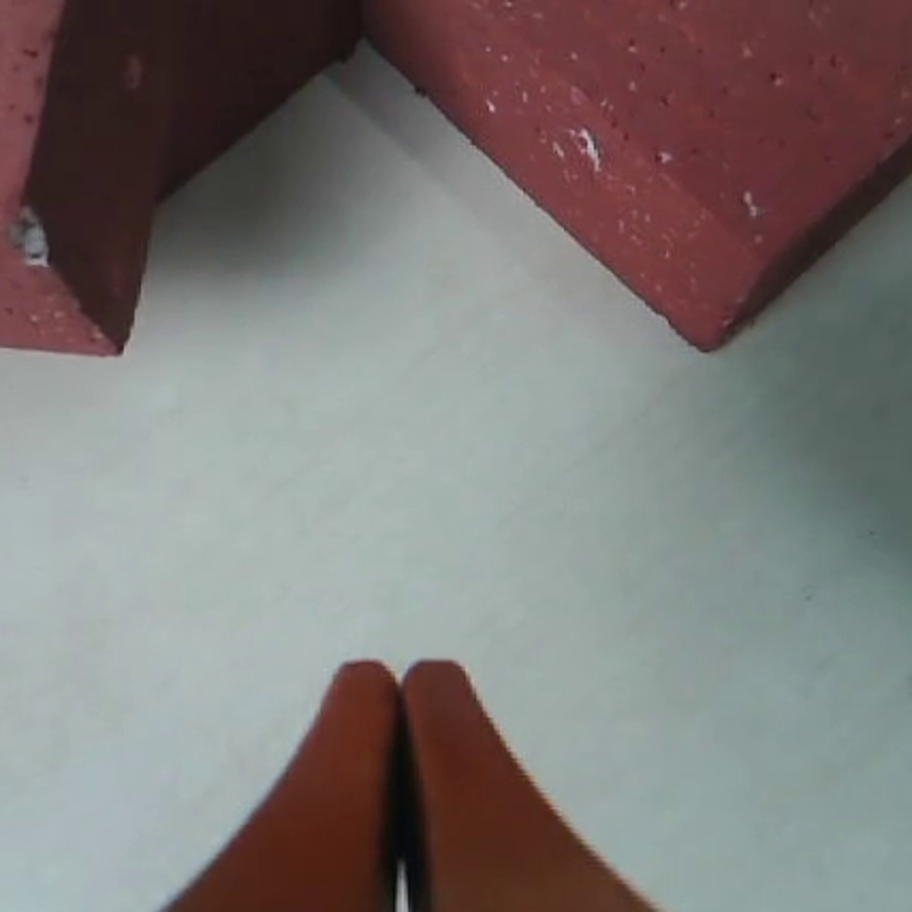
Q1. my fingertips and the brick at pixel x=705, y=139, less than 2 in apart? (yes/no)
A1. No.

